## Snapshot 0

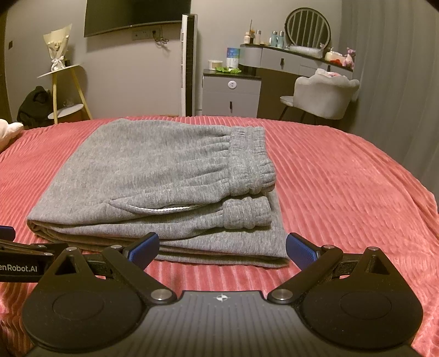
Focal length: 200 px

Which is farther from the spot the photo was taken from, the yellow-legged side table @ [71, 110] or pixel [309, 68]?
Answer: yellow-legged side table @ [71, 110]
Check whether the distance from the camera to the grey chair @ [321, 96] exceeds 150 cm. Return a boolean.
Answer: False
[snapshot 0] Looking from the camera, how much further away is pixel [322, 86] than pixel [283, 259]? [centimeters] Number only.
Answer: 81.3
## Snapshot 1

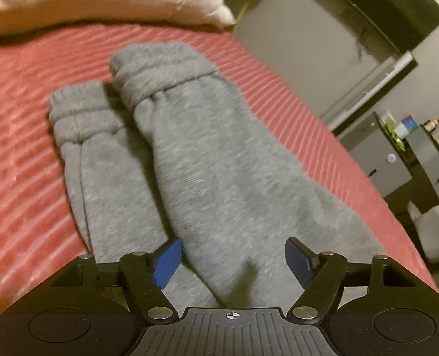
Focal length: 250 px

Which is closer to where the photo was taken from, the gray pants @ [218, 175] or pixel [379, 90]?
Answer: gray pants @ [218, 175]
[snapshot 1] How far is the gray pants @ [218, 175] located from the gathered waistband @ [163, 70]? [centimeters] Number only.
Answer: 8.8
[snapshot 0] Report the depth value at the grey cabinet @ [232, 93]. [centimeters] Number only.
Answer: 125.5
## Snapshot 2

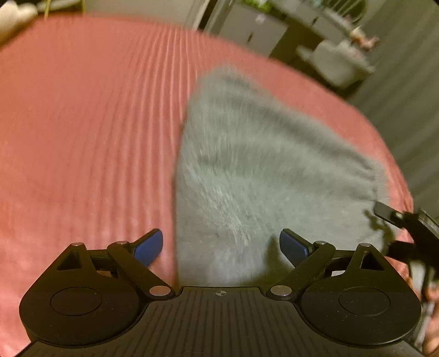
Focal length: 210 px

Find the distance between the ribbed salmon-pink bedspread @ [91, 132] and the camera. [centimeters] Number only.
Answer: 15.7
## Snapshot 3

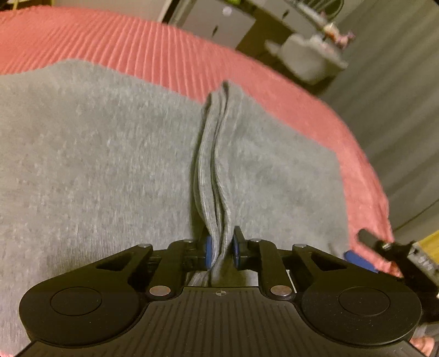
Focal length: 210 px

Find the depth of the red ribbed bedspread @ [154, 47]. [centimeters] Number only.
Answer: 25.5
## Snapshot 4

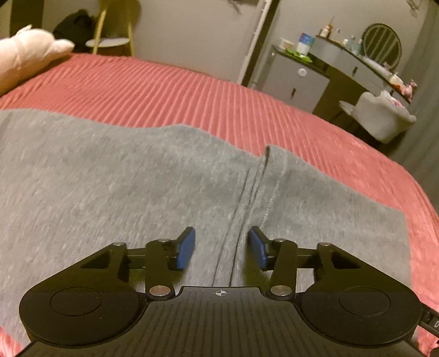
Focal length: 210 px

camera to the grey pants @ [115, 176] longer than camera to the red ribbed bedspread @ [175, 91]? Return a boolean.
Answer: False
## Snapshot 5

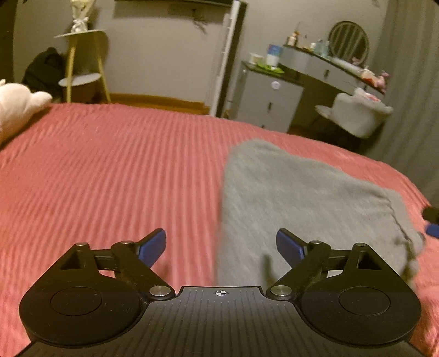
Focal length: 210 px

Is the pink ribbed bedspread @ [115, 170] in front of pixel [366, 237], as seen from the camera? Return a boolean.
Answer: False
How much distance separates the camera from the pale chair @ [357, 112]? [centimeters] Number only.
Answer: 105.3
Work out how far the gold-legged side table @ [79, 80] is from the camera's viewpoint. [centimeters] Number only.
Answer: 115.2
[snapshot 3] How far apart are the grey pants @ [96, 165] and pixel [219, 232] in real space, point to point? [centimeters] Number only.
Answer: 9.8
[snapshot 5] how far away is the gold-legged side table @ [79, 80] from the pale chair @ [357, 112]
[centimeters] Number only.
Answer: 195.6
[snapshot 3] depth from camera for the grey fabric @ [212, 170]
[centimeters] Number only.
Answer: 16.0
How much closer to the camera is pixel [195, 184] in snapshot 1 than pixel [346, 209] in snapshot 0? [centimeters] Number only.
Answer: 11.0
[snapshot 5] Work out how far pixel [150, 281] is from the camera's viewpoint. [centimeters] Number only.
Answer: 6.6
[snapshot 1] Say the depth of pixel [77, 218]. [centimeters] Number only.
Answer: 12.3
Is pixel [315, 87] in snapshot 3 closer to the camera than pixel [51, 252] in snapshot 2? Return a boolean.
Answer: False
